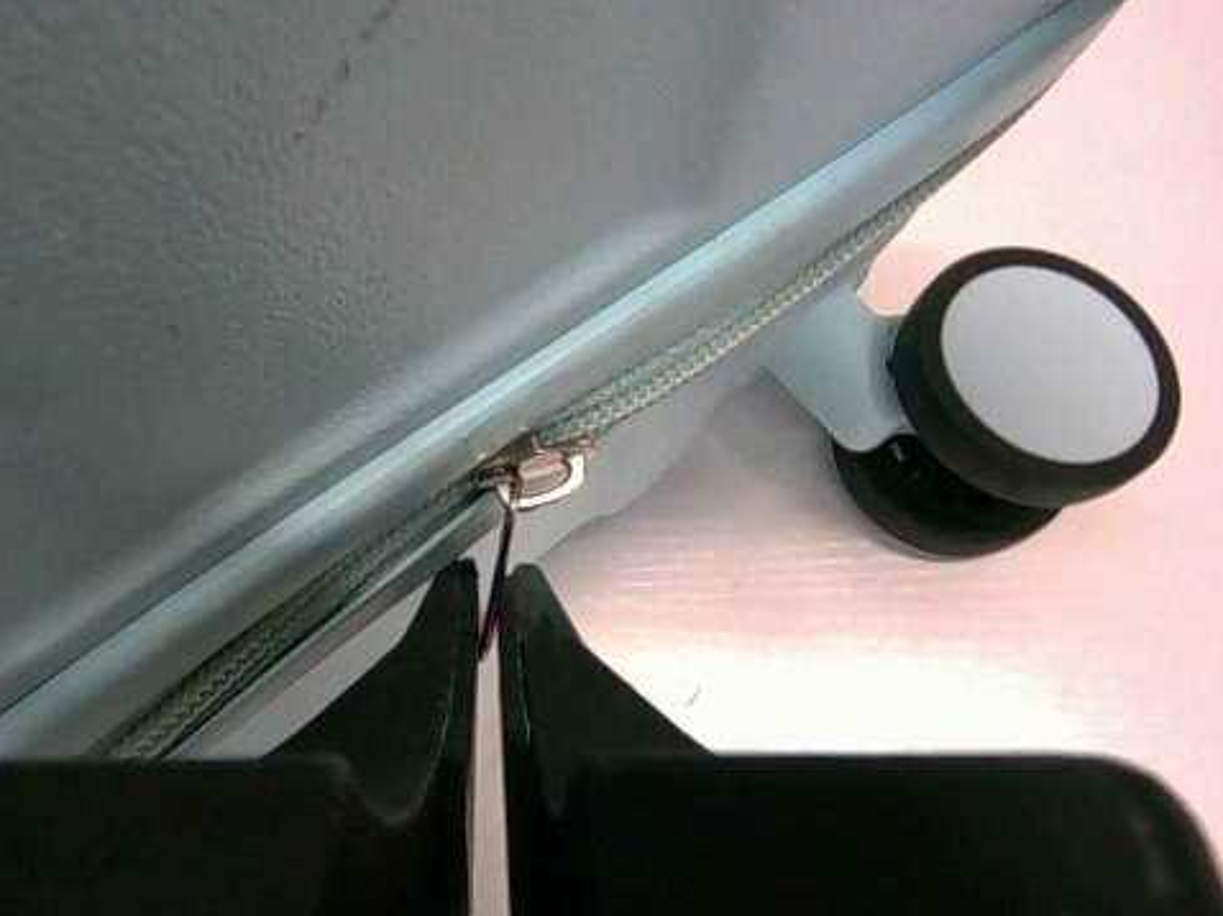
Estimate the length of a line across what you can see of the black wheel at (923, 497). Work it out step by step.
Actual span: about 4.4 cm
Endpoints: (834, 451), (1013, 544)
Apparent span = sqrt((1013 - 834)^2 + (544 - 451)^2) = 202 px
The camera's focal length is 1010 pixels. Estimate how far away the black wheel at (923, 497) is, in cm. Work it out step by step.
Depth = focal length * actual span / apparent span = 1010 * 4.4 / 202 = 22.0 cm
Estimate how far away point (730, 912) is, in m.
0.031
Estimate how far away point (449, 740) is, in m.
0.083
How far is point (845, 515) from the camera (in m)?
0.237
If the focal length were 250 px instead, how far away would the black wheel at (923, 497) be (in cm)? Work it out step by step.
Depth = focal length * actual span / apparent span = 250 * 4.4 / 202 = 5.4 cm
